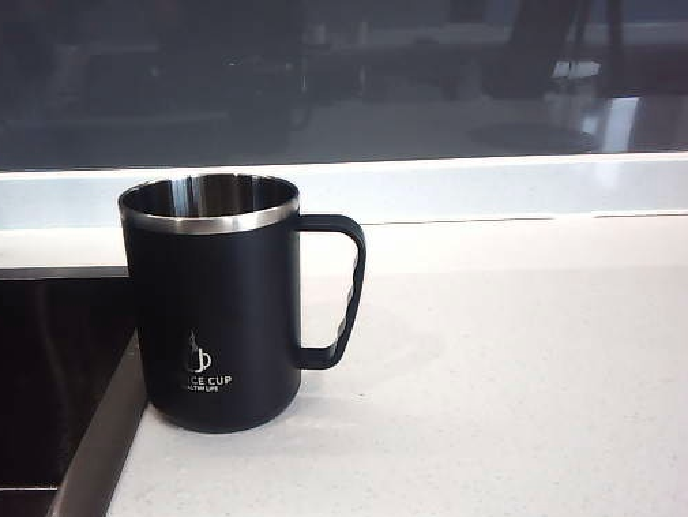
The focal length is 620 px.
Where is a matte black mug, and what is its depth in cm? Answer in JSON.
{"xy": [211, 239], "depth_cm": 25.5}
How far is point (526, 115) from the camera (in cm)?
57.3
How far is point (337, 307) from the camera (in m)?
0.431
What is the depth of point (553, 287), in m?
0.456
